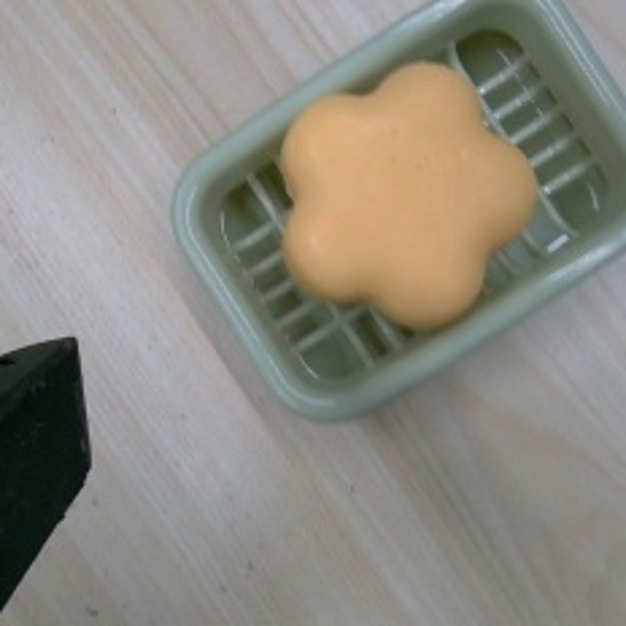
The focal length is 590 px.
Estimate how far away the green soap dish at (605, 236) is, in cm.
15.9
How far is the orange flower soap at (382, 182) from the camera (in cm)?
14.2
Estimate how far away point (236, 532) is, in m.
0.20
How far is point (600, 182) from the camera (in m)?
0.17
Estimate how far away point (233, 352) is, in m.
0.19
